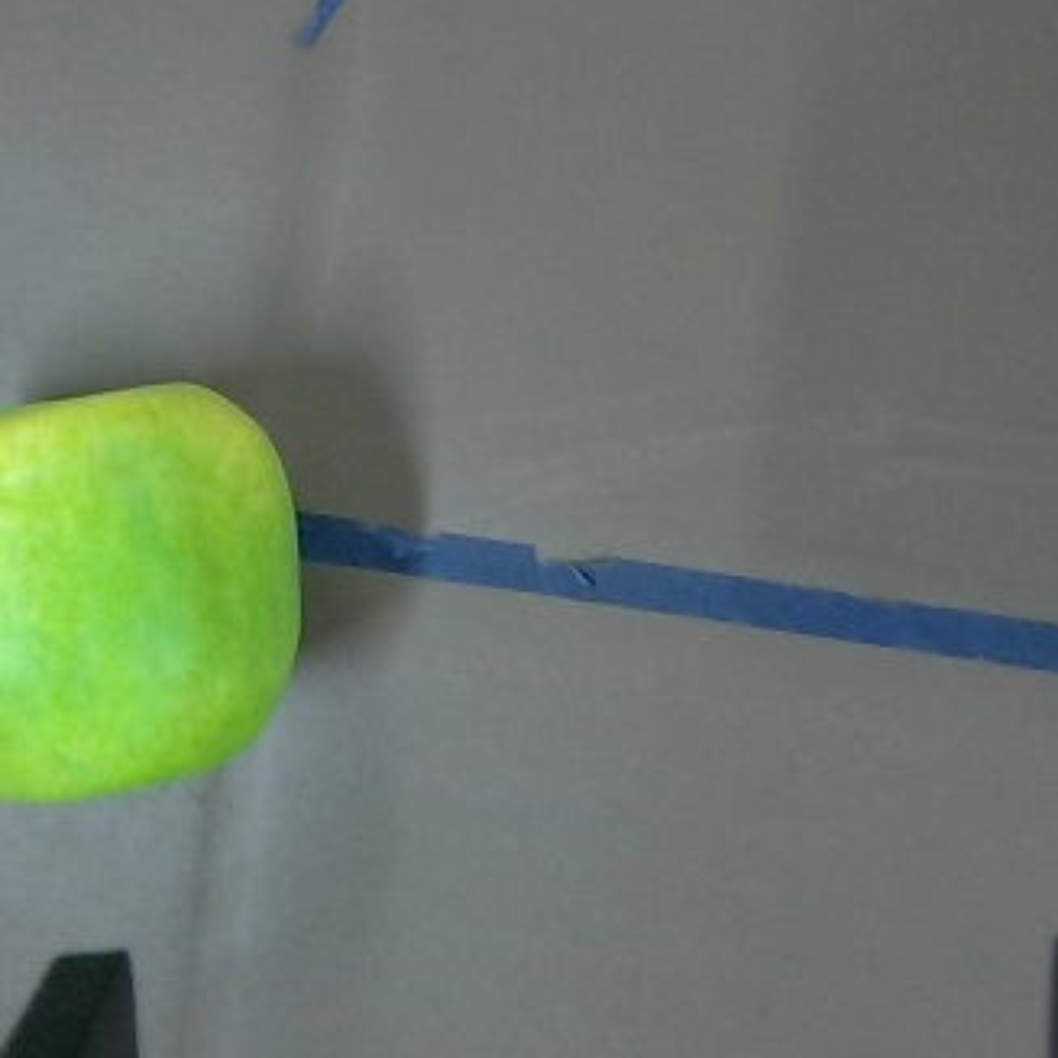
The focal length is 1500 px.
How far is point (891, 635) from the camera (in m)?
0.307
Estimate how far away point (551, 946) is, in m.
0.319
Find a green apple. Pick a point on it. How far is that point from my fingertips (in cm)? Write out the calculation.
Where the fingertips would meet: pixel (583, 978), depth ≈ 16.0 cm
Green apple: pixel (66, 574), depth ≈ 26.0 cm
Ahead = object depth - fingertip depth = 26.0 - 16.0 = 10.0 cm
Right of the fingertips ≈ -8.2 cm
Down from the fingertips ≈ -3.4 cm
Straight-line distance = √(ahead² + right² + down²) = √(10.0² + (-8.2)² + (-3.4)²) = 13.4 cm
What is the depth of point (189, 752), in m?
0.265
